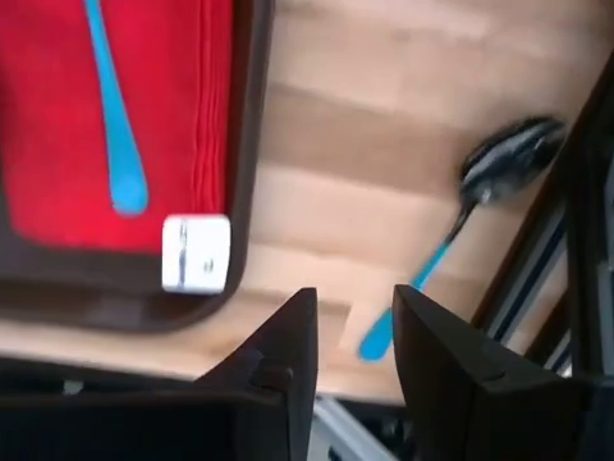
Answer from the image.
Quick one: depth of the surface at (x=97, y=223)? A rough figure will do. 9 inches.
which is deeper the surface at (x=580, y=272) or the surface at (x=223, y=323) The surface at (x=223, y=323).
please estimate depth for the surface at (x=253, y=325)
A rough figure will do. 12 inches.
Tell me the distance from the viewpoint to the surface at (x=64, y=342). A rough figure will do. 12 inches.
Work out how far the surface at (x=13, y=322) is from the camera's viewpoint. A rough figure will do. 11 inches.
depth from camera for the surface at (x=58, y=333)
A rough figure will do. 12 inches.
